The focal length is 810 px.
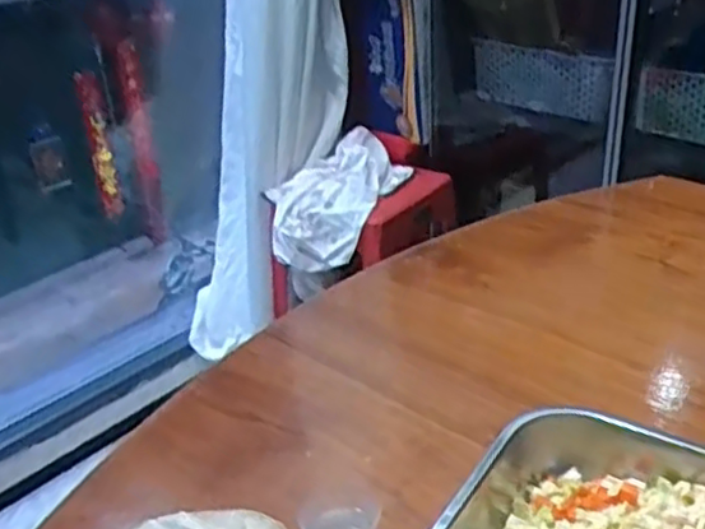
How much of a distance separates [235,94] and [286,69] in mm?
136

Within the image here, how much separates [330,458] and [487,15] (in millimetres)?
1586

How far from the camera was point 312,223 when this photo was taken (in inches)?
63.49

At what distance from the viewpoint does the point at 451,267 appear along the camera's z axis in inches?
23.99

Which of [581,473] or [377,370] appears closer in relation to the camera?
[581,473]

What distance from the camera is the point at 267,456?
0.449m

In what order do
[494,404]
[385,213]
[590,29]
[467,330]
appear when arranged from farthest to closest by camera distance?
1. [590,29]
2. [385,213]
3. [467,330]
4. [494,404]

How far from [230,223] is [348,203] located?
408mm

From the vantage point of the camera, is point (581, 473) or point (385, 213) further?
point (385, 213)

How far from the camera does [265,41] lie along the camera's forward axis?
5.818ft

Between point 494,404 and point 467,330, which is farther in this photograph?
point 467,330

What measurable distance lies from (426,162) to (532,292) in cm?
131.6

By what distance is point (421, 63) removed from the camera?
1827 mm

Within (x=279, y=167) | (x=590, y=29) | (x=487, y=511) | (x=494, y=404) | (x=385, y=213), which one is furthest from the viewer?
(x=590, y=29)

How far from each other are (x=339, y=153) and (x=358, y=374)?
1.310 meters

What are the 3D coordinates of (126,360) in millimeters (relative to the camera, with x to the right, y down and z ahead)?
(-495, 211, 1794)

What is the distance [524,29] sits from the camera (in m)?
1.922

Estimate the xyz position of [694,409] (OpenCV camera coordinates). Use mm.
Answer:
(201, 85, 460)

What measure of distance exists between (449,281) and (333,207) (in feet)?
3.389

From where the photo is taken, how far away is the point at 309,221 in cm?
162.4

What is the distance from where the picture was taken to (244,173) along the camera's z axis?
5.893 feet

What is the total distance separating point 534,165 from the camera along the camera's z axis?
2086 mm

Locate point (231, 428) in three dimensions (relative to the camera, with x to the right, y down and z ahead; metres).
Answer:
(-0.070, 0.095, 0.467)
